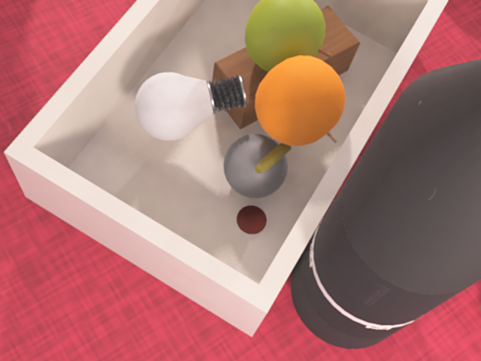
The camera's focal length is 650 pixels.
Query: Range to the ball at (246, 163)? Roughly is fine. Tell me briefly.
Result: 473 millimetres or so.
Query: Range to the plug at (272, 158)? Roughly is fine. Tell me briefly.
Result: 465 millimetres or so.
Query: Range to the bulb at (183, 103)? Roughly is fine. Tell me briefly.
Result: 462 millimetres or so.
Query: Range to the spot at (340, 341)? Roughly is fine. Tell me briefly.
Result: 457 millimetres or so.
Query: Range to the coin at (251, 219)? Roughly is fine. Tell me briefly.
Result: 502 millimetres or so.
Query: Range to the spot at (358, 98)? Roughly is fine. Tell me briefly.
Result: 561 millimetres or so.
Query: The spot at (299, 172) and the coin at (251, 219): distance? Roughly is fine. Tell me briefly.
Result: Roughly 59 millimetres.
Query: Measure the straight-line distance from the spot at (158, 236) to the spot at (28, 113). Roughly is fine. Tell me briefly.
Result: Looks like 184 millimetres.
